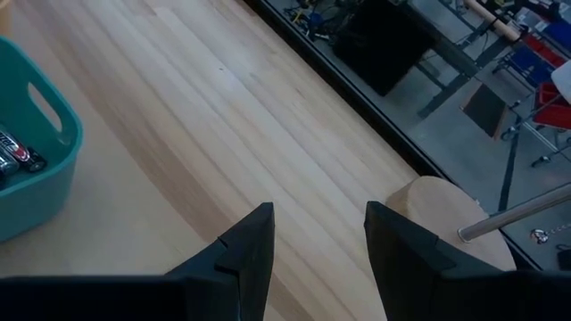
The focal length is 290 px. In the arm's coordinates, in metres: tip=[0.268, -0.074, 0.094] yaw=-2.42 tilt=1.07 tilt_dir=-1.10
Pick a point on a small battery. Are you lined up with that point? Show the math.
Small battery: pixel (32, 161)
Where the gripper would land if lowered vertically: (231, 288)
Error right in the image: about -0.132 m
Error up in the image: about 0.054 m
Image right, in the arm's axes = (cos(yaw), sin(yaw)) = (cos(-2.42), sin(-2.42)) = (-0.751, -0.661)
Image up, in the arm's axes = (-sin(yaw), cos(yaw)) = (0.661, -0.751)
Move = error right * image right + error up * image up = -0.132 * (-0.751, -0.661) + 0.054 * (0.661, -0.751) = (0.135, 0.047) m
Goal = tip + move = (0.268, -0.074) + (0.135, 0.047) = (0.403, -0.027) m
Distance to move = sqrt(0.135^2 + 0.047^2) = 0.143 m
Lined up (within 0.02 m)? 0.143 >= 0.02, so no
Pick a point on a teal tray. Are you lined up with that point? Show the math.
Teal tray: pixel (34, 193)
Where the gripper would land if lowered vertically: (231, 288)
Error right in the image: about -0.107 m
Error up in the image: about 0.017 m
Image right, in the arm's axes = (cos(yaw), sin(yaw)) = (cos(-2.42), sin(-2.42)) = (-0.751, -0.661)
Image up, in the arm's axes = (-sin(yaw), cos(yaw)) = (0.661, -0.751)
Move = error right * image right + error up * image up = -0.107 * (-0.751, -0.661) + 0.017 * (0.661, -0.751) = (0.092, 0.058) m
Goal = tip + move = (0.268, -0.074) + (0.092, 0.058) = (0.360, -0.016) m
Distance to move = sqrt(0.092^2 + 0.058^2) = 0.109 m
Lined up (within 0.02 m)? 0.109 >= 0.02, so no
